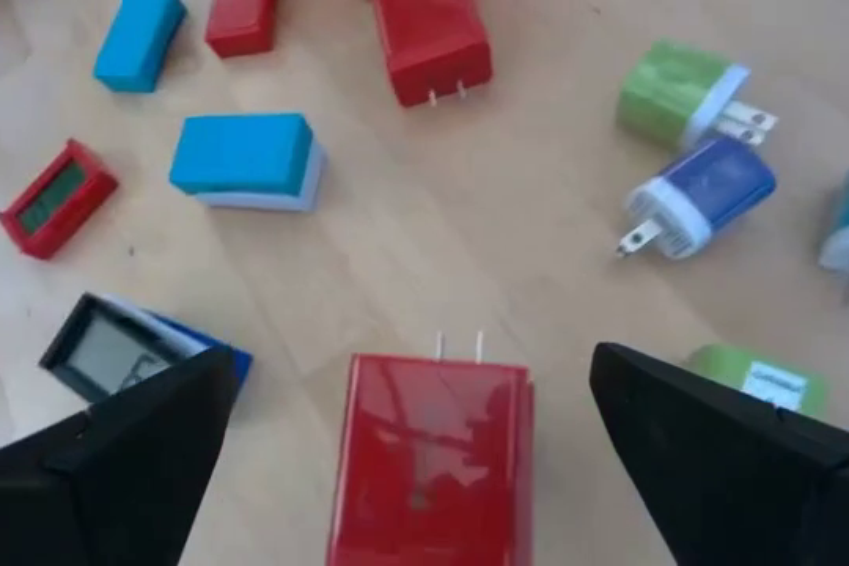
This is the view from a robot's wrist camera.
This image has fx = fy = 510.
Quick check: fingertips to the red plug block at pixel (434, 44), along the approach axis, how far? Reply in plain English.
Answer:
Along where the gripper points, the separation between its tips and the red plug block at pixel (434, 44) is 5.8 in.
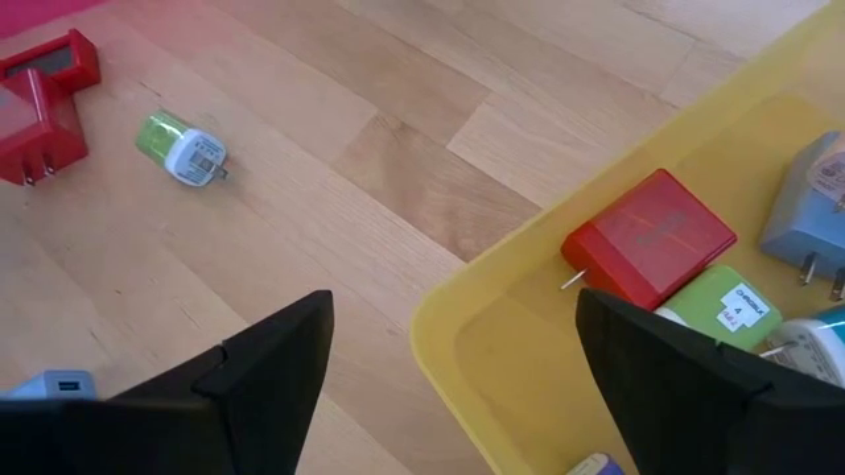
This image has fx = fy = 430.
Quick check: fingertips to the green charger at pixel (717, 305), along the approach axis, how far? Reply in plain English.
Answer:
Along where the gripper points, the separation between its tips and the green charger at pixel (717, 305) is 2.1 in.
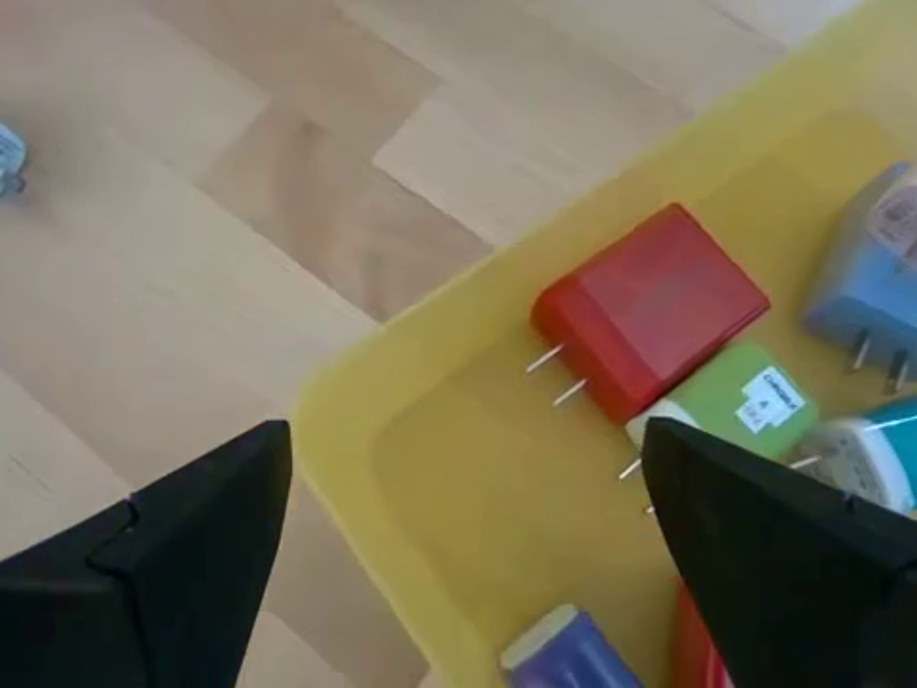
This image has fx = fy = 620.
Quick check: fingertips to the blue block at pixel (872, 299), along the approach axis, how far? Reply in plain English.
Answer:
Along where the gripper points, the separation between its tips and the blue block at pixel (872, 299) is 3.1 in.
